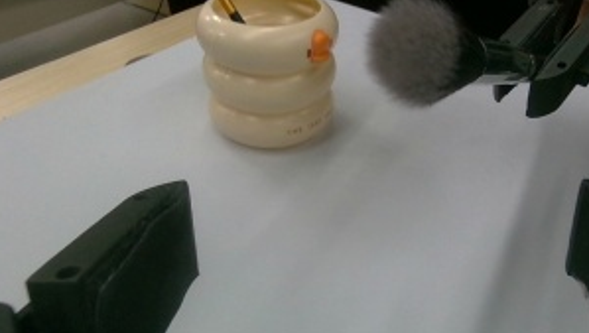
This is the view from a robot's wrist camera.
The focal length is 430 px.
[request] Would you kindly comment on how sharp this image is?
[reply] Slightly soft and grainy
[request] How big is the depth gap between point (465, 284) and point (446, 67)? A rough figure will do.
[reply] 16 cm
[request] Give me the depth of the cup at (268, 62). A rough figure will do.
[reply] 28 cm
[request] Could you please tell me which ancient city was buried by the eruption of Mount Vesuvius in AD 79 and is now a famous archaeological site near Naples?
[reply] Pompeii
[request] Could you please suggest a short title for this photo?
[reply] Fluffy Brush Beside a Cream Container
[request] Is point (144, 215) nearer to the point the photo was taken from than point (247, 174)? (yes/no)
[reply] Yes
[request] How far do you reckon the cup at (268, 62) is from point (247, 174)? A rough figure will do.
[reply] 8 cm
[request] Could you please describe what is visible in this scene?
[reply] A cream-coloured, ring-shaped container with a small orange detail stands on a pale surface, with a thin dark and yellow item inside it. To its right, a dark gripper appears to hold a brush with fluffy grey bristles. Dark green gripper jaws also show at the lower left and right edges.
